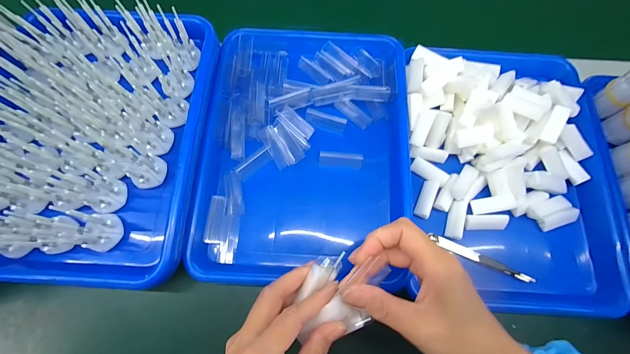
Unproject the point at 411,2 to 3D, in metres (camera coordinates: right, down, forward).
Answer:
(0.329, -0.600, 1.012)

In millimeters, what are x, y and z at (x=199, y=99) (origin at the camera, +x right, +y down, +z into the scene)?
(-138, -93, 354)

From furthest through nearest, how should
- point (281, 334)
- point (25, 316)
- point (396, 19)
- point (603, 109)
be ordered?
point (396, 19) > point (603, 109) > point (25, 316) > point (281, 334)

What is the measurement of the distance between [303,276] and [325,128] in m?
0.20

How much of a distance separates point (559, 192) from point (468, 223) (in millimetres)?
121

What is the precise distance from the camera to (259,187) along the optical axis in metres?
0.36

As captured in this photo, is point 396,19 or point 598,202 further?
point 396,19

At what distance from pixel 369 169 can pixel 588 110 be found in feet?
0.95

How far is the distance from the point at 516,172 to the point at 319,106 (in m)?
0.25

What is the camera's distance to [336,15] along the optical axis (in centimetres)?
114.3

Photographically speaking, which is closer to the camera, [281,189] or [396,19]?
[281,189]

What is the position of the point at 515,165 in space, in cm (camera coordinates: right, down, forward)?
(23.7, -1.3, 35.0)

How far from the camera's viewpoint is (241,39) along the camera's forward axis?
1.312ft

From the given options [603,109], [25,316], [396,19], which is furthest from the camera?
[396,19]

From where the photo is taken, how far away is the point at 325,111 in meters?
0.40

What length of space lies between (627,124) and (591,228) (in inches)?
5.52

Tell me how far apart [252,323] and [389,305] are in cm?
10.5

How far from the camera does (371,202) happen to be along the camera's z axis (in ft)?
1.18

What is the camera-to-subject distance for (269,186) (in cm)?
36.3

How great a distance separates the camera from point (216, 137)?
1.206ft

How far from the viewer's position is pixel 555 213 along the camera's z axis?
35.3 cm

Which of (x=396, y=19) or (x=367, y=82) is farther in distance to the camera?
(x=396, y=19)

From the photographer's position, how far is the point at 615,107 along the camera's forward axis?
0.38 metres
